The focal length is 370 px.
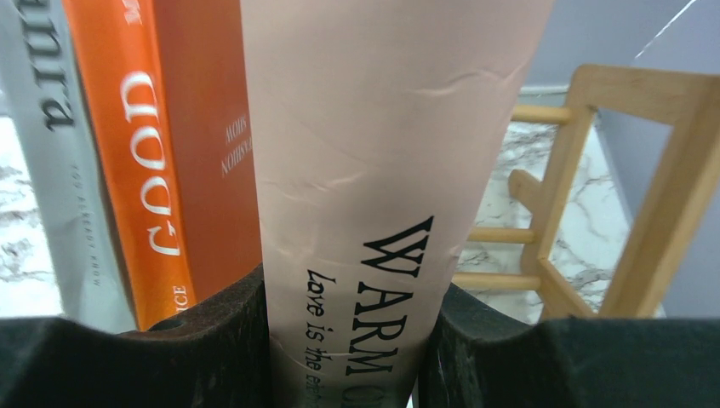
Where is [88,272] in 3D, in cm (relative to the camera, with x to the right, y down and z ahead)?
(-13.9, 3.5, 18.8)

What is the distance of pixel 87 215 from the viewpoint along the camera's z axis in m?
0.17

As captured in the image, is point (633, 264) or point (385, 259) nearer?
point (385, 259)

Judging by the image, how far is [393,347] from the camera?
0.289ft

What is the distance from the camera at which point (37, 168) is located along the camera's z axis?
163 mm

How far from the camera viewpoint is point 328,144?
0.200 feet

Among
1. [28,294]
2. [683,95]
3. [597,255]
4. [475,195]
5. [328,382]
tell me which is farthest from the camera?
[597,255]

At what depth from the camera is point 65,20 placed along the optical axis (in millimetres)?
142

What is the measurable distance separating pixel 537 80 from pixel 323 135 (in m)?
0.52

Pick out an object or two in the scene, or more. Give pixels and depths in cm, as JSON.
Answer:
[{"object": "orange book", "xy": [152, 152], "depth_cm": 14.6}, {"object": "grey book", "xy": [41, 169], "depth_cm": 16.3}, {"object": "pink book", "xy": [381, 152], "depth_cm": 6.1}, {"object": "light-wood shelf", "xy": [672, 169], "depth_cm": 20.5}]

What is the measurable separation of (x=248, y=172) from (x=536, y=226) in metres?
0.28

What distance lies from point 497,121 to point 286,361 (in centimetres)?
7.6

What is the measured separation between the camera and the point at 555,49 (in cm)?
44.5

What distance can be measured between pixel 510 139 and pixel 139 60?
415 millimetres

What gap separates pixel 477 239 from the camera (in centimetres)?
36.1

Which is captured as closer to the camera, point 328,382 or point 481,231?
point 328,382

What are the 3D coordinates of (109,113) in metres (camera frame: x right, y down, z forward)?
(-0.095, -0.034, 0.140)

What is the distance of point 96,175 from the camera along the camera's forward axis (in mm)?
164
